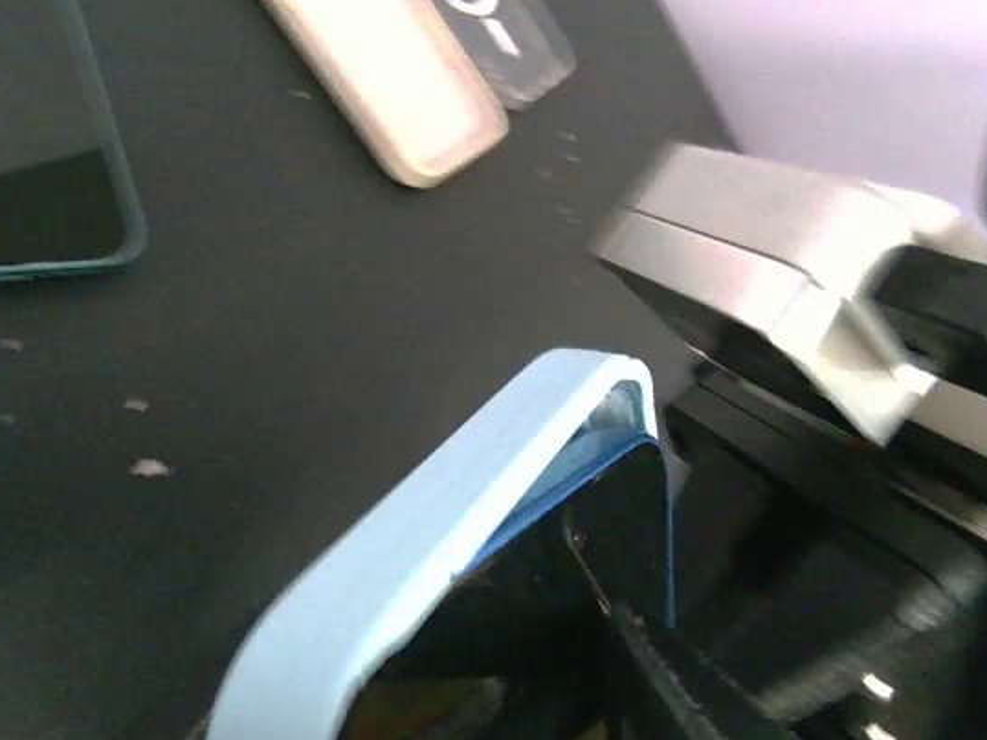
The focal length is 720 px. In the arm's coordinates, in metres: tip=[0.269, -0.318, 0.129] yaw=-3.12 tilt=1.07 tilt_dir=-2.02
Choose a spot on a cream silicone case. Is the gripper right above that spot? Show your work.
Cream silicone case: pixel (358, 15)
Going straight down, the gripper lands at: (456, 647)
Offset right in the image ~ 0.028 m (measured parallel to the ground, though from here the point appears left of the landing spot)
Offset up in the image ~ 0.259 m
Image right, in the arm's axes = (cos(yaw), sin(yaw)) = (cos(-3.12), sin(-3.12)) = (-1.000, -0.022)
Image up, in the arm's axes = (-sin(yaw), cos(yaw)) = (0.022, -1.000)
Move = offset right * image right + offset up * image up = 0.028 * (-1.000, -0.022) + 0.259 * (0.022, -1.000) = (-0.022, -0.260) m
Goal = tip + move = (0.269, -0.318) + (-0.022, -0.260) = (0.247, -0.578) m
Distance to move = sqrt((-0.022)**2 + (-0.260)**2) = 0.261 m
Lined up (within 0.02 m)? 0.261 >= 0.02, so no
